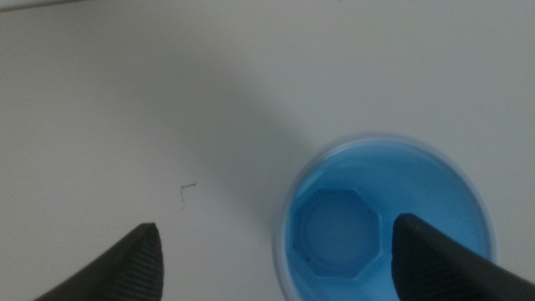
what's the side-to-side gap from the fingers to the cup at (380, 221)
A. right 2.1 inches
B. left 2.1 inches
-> A
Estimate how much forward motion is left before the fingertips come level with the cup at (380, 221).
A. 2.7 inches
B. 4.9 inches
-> A
